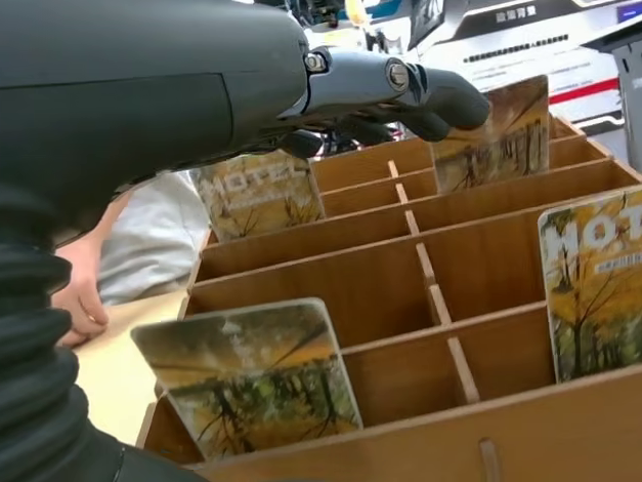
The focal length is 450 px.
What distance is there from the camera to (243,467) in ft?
0.399

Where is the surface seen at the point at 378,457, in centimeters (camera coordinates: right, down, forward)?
(1.6, 5.9, 12.0)

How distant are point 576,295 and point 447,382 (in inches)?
1.98

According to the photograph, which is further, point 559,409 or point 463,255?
point 463,255

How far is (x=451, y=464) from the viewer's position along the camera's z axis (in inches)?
4.73

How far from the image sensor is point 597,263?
0.128 meters

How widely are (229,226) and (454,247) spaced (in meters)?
0.111

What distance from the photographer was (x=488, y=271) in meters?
0.188

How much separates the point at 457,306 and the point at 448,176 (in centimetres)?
6.0

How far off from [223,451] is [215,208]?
11.9 cm

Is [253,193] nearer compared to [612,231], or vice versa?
[612,231]

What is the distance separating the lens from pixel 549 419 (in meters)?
0.115

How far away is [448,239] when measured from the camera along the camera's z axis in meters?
0.184

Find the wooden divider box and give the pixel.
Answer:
(505, 303)

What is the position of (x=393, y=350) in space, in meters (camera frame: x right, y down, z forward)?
(0.024, 0.035, 0.142)

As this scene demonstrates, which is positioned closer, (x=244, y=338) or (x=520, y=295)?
(x=244, y=338)

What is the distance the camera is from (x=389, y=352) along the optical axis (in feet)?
0.467

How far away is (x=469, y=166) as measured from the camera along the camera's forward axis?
20.1cm
